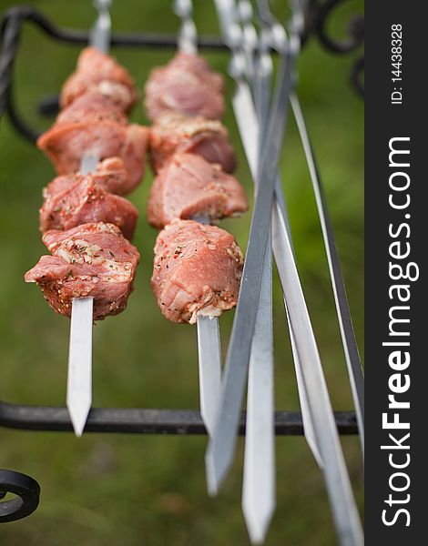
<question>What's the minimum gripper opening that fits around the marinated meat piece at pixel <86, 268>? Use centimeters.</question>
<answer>Roughly 5.6 cm</answer>
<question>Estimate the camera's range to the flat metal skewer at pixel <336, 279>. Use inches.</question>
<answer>Roughly 20.1 in</answer>
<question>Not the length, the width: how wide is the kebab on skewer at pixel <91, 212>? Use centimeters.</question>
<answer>Roughly 5.1 cm</answer>
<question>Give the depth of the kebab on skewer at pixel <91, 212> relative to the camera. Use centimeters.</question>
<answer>Roughly 55.4 cm</answer>
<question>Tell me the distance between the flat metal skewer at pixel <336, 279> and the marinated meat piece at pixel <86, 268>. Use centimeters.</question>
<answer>Roughly 12.5 cm</answer>
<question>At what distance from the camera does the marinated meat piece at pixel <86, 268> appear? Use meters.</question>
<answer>Roughly 0.510 m</answer>
